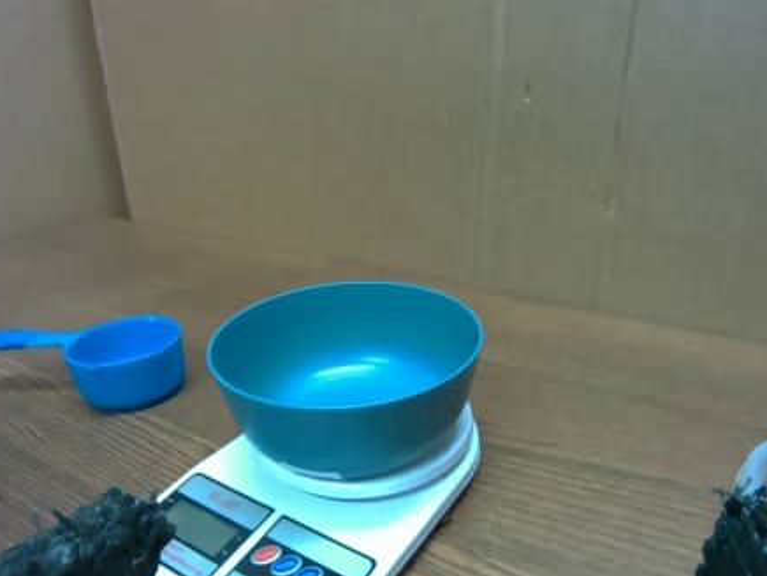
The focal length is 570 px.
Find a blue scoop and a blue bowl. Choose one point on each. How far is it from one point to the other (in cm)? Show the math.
Blue scoop: pixel (115, 372), depth ≈ 43.5 cm
Blue bowl: pixel (342, 361), depth ≈ 43.2 cm
Difference in the image plane ≈ 17.5 cm
Depth difference = 43.5 - 43.2 = 0.3 cm
Total distance = sqrt(difference in the image plane^2 + depth difference^2) = sqrt(17.5^2 + 0.3^2) = 17.5 cm
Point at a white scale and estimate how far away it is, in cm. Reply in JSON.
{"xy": [294, 545], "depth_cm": 30.8}
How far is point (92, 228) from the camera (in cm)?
95.1
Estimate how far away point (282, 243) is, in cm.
83.6
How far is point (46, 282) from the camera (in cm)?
72.1
